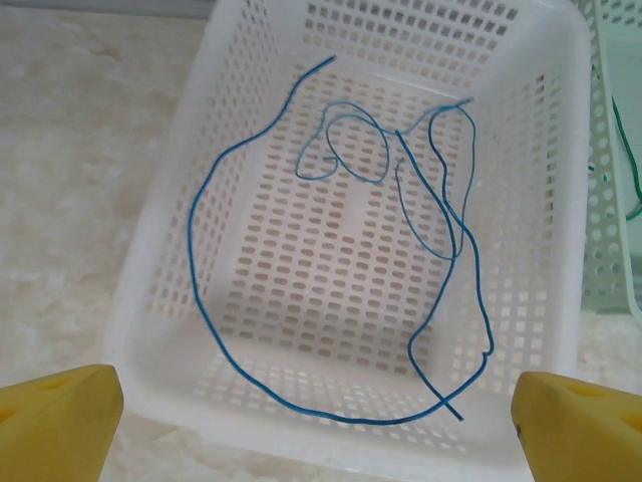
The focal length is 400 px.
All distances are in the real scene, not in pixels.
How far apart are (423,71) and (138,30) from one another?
0.886ft

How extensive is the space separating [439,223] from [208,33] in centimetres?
23.7

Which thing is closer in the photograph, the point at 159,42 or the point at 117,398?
the point at 117,398

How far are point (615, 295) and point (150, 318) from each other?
1.039ft

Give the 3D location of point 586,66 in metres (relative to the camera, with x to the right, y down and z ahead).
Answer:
(0.201, -0.131, 0.288)

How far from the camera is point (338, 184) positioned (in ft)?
1.140

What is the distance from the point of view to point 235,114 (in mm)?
294

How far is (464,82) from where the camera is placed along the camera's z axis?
1.220 feet

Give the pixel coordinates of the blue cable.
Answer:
(341,418)

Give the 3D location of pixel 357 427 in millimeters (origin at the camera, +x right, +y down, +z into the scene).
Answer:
(24, 103, 222)

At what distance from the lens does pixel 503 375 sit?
11.25 inches

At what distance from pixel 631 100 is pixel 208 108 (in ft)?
1.443

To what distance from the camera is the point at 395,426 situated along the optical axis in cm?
23.2

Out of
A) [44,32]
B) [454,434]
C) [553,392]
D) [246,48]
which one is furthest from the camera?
[44,32]

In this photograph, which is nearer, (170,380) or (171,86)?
(170,380)

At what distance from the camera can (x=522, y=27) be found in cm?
31.9

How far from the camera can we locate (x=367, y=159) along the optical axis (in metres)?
0.357

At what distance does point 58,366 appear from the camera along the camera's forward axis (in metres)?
0.293
